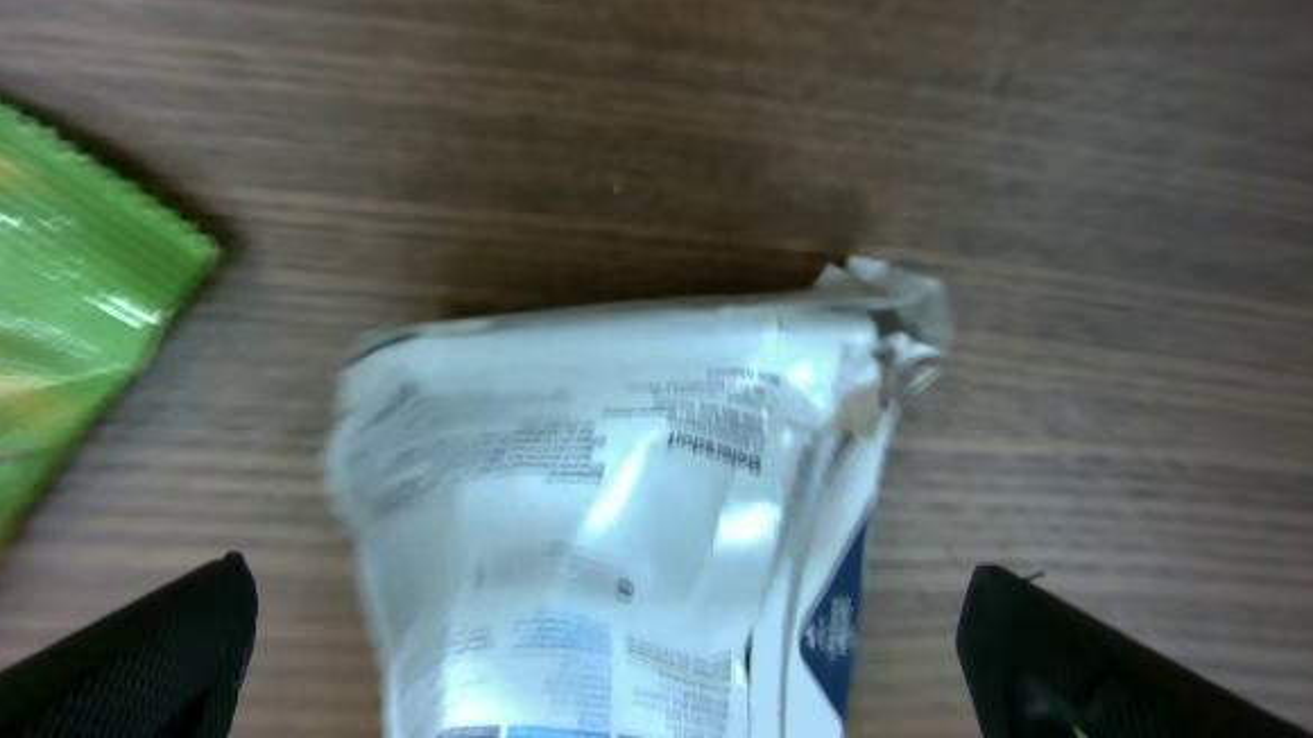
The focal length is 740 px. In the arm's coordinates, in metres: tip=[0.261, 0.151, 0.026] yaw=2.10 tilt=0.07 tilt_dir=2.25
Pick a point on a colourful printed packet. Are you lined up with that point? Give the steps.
Colourful printed packet: at (48, 265)
Spot straight below the gripper: (604, 592)
Gap right in the image ≈ -0.076 m
Gap up in the image ≈ 0.037 m
Image right, in the arm's axes = (cos(yaw), sin(yaw)) = (cos(2.10), sin(2.10)) = (-0.505, 0.863)
Image up, in the arm's axes = (-sin(yaw), cos(yaw)) = (-0.863, -0.505)
Move = gap right * image right + gap up * image up = -0.076 * (-0.505, 0.863) + 0.037 * (-0.863, -0.505) = (0.006, -0.084) m
Goal = tip + move = (0.261, 0.151) + (0.006, -0.084) = (0.267, 0.067) m
Distance to move = sqrt(0.006^2 + (-0.084)^2) = 0.084 m
Lined up (within 0.02 m)? 0.084 >= 0.02, so no
